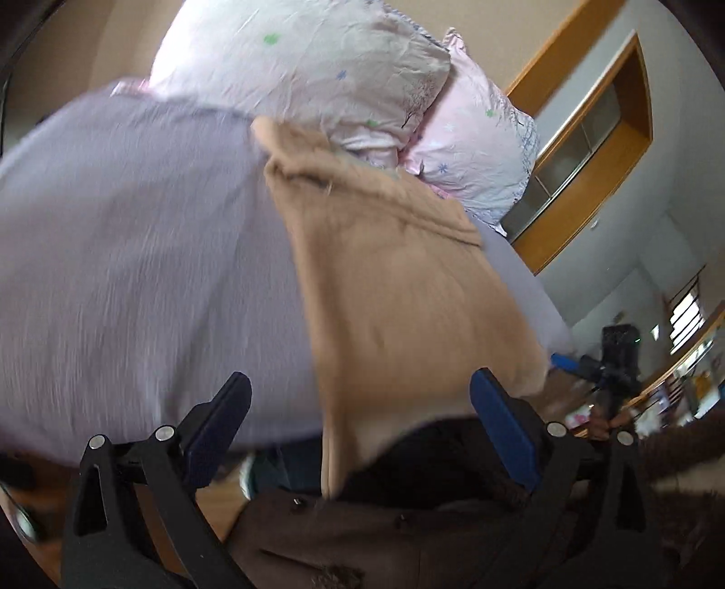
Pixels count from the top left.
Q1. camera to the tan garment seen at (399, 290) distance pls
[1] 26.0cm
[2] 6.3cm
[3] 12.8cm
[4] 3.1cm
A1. 1

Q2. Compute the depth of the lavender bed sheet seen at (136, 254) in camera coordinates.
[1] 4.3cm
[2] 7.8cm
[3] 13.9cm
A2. 3

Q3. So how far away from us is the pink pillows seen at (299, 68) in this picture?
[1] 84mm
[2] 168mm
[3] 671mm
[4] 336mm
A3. 4

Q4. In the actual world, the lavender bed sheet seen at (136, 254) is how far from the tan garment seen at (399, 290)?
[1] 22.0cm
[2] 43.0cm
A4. 1

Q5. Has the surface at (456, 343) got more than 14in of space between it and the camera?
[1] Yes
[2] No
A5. 2

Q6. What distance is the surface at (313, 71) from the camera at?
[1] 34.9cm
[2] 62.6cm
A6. 1

